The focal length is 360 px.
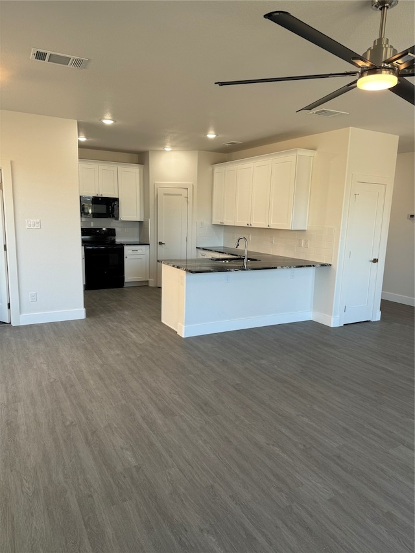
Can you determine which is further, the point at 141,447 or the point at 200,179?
the point at 200,179

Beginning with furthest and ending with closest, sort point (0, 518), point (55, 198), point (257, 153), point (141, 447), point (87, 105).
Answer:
1. point (257, 153)
2. point (55, 198)
3. point (87, 105)
4. point (141, 447)
5. point (0, 518)

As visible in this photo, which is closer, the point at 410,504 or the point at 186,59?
the point at 410,504

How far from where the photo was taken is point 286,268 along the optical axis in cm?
501

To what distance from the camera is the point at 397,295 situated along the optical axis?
6984 mm

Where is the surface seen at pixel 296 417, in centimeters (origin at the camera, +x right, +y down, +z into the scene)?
(70, 111, 287)

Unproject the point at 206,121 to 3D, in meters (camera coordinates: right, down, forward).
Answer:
(-0.01, -2.02, 4.75)

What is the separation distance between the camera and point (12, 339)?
441cm

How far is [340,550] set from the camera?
5.61 feet

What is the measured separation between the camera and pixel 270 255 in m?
6.34

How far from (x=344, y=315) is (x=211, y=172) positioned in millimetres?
3854

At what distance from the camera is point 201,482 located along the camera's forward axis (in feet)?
7.02

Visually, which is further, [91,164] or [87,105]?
[91,164]

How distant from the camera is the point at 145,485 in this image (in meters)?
2.09

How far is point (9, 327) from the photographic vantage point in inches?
191

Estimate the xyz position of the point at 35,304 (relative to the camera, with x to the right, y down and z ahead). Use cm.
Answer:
(-235, 38, 499)

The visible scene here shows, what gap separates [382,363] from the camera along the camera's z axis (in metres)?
4.04

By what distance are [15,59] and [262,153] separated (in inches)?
171

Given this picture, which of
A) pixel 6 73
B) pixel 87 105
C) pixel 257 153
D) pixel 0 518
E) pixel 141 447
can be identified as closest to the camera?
pixel 0 518

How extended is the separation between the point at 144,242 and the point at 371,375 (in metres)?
5.30

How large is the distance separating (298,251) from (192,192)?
2.68 m

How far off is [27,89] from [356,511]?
438 cm

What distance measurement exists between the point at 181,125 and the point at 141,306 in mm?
2913
